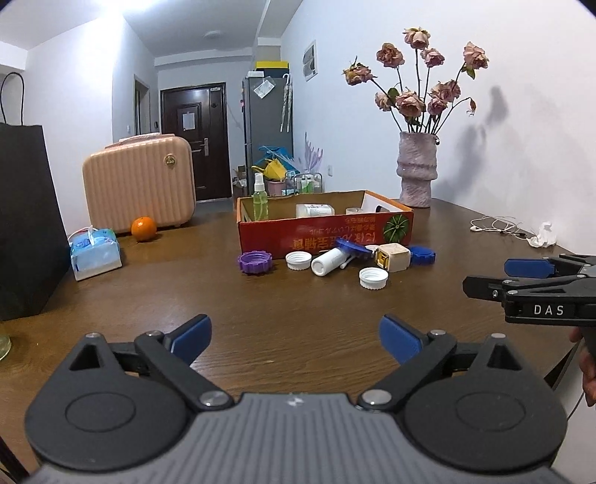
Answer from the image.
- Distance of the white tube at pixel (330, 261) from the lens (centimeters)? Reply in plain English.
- The distance from the camera to the white tube at pixel (330, 261) is 41.4 centimeters.
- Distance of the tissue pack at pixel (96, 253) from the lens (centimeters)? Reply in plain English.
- The distance from the camera to the tissue pack at pixel (96, 253) is 41.8 centimeters.
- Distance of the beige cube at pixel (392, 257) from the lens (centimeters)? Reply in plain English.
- The distance from the camera to the beige cube at pixel (392, 257) is 40.8 centimeters.
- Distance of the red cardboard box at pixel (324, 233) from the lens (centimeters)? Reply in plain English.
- The distance from the camera to the red cardboard box at pixel (324, 233) is 47.6 centimeters.
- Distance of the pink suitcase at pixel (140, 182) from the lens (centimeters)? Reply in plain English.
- The distance from the camera to the pink suitcase at pixel (140, 182) is 60.8 centimeters.
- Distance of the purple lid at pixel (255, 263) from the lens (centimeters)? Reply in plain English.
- The distance from the camera to the purple lid at pixel (255, 263) is 42.0 centimeters.
